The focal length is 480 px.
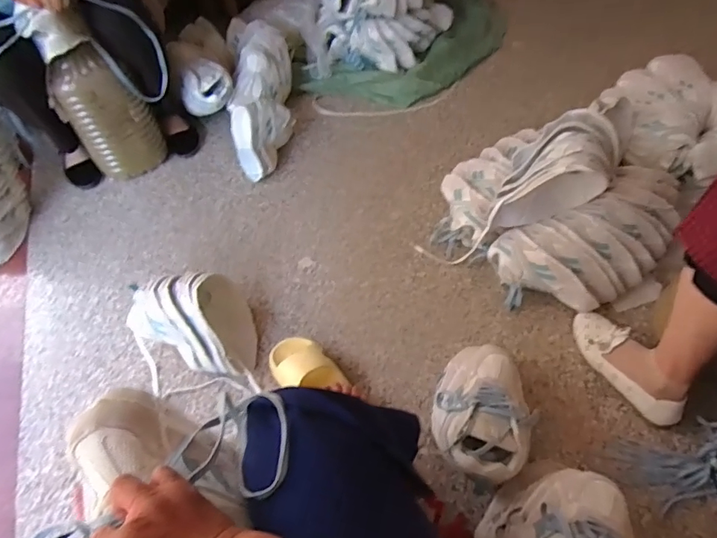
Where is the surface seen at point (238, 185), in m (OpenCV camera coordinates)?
(-0.311, -0.215, 1.238)

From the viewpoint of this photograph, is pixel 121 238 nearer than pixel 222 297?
No

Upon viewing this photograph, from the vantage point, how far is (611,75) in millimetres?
1434

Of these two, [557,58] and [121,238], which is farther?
[557,58]

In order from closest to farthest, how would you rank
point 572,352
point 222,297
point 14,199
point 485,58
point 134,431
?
point 134,431
point 572,352
point 222,297
point 14,199
point 485,58

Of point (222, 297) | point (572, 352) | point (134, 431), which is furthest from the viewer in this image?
point (222, 297)

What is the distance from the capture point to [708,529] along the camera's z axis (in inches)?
29.06

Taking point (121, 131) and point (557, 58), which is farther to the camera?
point (557, 58)

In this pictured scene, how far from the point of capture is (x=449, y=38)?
4.975 feet

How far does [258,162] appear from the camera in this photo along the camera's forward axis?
1225 millimetres

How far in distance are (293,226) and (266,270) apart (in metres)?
0.141

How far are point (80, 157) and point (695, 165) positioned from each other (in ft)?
4.843

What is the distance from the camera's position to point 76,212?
3.919 feet

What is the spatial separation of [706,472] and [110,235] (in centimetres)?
129.4

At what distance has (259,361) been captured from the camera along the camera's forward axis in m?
0.961

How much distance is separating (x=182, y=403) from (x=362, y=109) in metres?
0.938

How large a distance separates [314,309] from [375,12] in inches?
33.55

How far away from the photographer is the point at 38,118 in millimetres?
1133

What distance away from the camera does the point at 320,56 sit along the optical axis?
1439mm

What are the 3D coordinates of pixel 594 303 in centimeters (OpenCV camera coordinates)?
(44.8, 6.7, 90.2)

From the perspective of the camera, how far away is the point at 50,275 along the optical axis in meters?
1.107

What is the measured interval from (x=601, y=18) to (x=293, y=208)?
1315 millimetres

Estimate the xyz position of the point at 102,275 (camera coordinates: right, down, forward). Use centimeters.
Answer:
(-59.5, 1.6, 111.3)
